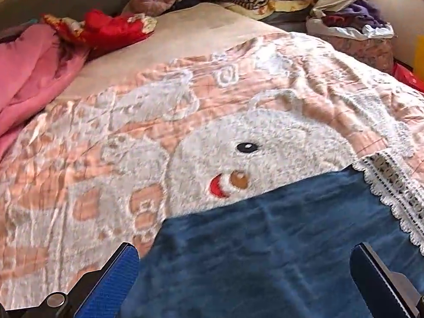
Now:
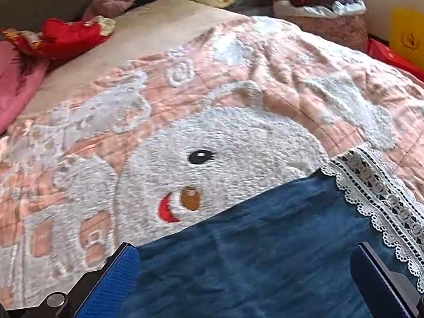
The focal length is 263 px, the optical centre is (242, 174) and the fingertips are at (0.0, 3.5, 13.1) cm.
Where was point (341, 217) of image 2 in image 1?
[367, 204]
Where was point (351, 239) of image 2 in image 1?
[375, 222]
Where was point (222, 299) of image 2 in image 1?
[268, 261]
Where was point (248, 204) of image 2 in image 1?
[291, 187]
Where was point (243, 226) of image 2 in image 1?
[288, 203]
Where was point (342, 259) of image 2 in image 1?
[366, 237]
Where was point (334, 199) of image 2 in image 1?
[362, 189]
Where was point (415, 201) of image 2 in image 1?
out of view
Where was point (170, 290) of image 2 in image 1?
[221, 252]
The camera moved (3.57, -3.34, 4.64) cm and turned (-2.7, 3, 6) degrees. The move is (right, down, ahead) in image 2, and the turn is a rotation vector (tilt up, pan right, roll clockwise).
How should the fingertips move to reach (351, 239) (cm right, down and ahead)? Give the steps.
Same point in image 1: (375, 222)
Lens distortion: large, but it has little effect on this depth
Without the rotation = (375, 222) rotated by (2.7, -3, -6) degrees = (361, 195)
Parallax in y = 195 − 239 = -44 px
Pixels from centre = 195 − 174 = 21 px
Depth = (focal length × move down − pixels from centre × move ahead) ÷ parallax = (263 × (-3.34) − 21 × 4.64) ÷ (-44) = (-878.42 − 97.44) ÷ (-44) = -975.86 ÷ (-44) = 22.2 cm
Right of the camera ≈ 10.1 cm
Down from the camera ≈ 5.9 cm
Offset = (right, down, depth) − fingertips = (10.1, 5.9, 22.2) − (0.0, 3.5, 13.1) = (10.1, 2.4, 9.1) cm
Between the fingers? no
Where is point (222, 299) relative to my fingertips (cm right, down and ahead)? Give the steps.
Same point in image 1: (268, 261)
Lens distortion: too large to triangulate
Depth ≈ 19.6 cm
Right of the camera ≈ -1.6 cm
Down from the camera ≈ 10.2 cm
Offset = (right, down, depth) − fingertips = (-1.6, 10.2, 19.6) − (0.0, 3.5, 13.1) = (-1.6, 6.7, 6.5) cm
Between the fingers? no
